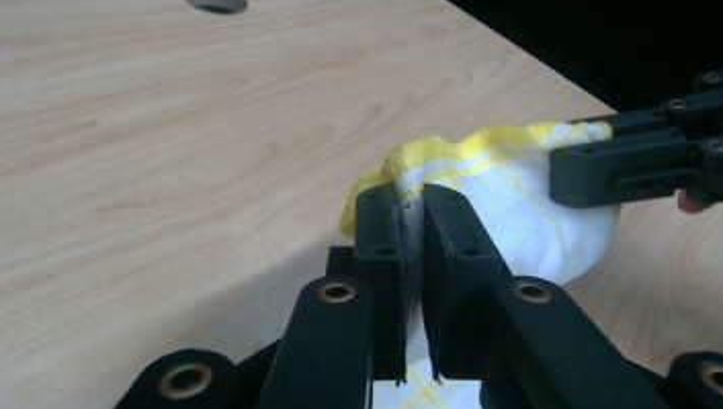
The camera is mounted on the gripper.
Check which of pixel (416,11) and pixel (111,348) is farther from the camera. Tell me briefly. It would be pixel (416,11).
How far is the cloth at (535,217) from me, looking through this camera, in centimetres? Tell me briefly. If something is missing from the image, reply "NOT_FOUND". That's 14.3 cm.
